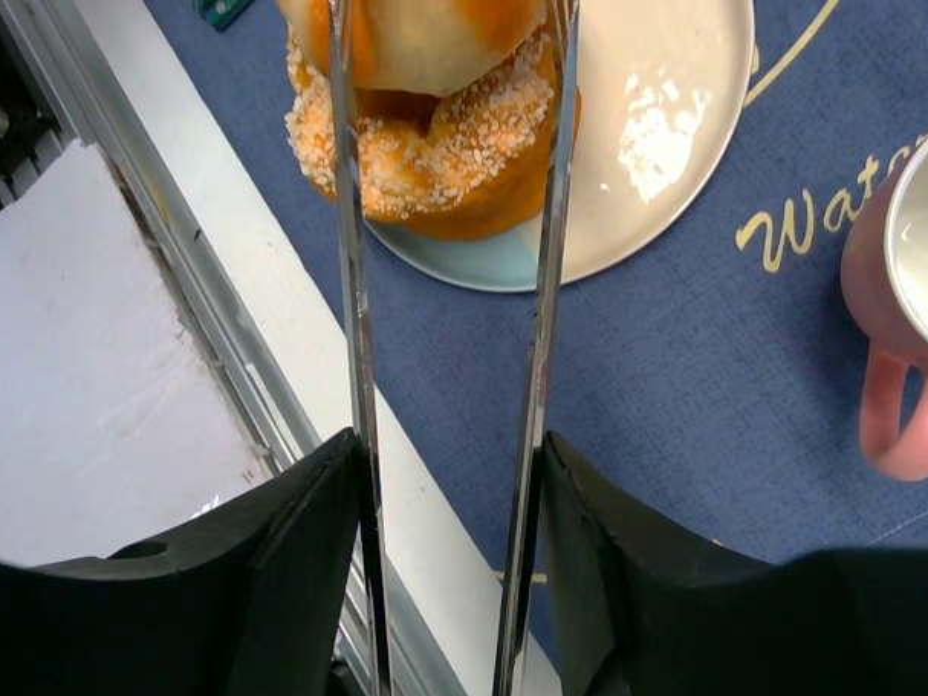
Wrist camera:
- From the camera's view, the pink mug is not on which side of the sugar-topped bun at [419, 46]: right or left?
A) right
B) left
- B
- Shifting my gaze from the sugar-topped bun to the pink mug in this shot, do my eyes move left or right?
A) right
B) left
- A
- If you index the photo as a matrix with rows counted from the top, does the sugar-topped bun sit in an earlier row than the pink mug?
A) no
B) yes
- B
